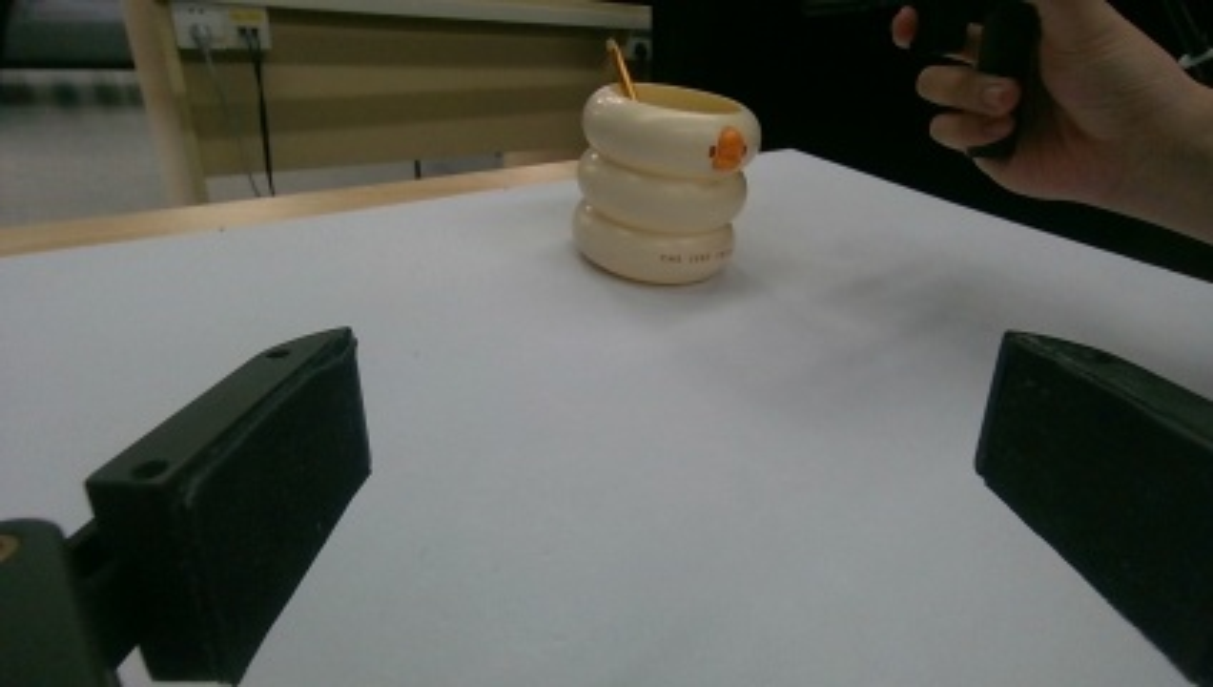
Question: the cup how wide
Report lengths in centimetres. Answer in a sentence.
Answer: My estimate is 9.8 cm.

Question: What's the camera's distance to the cup? Report lengths in centimetres. Answer in a sentence.
Answer: The depth is 33.9 cm.

